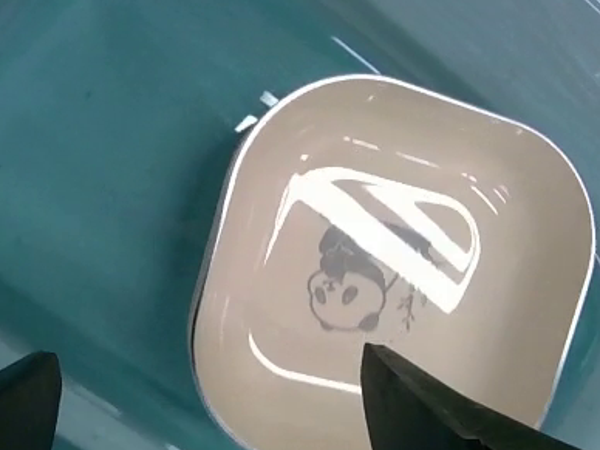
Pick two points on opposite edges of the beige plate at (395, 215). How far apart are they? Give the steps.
True size ≈ 13.9 cm
Opposite edges: (214, 233), (568, 344)
Apparent size = √((568 − 214)² + (344 − 233)²) = 371 px
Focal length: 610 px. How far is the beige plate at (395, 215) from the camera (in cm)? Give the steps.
Depth = focal length × true size ÷ apparent size = 610 × 13.9 ÷ 371 = 22.9 cm
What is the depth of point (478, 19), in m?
0.263
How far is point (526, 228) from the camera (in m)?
0.235
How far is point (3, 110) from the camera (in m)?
0.243
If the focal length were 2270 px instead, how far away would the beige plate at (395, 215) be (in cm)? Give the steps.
Depth = focal length × true size ÷ apparent size = 2270 × 13.9 ÷ 371 = 85.0 cm
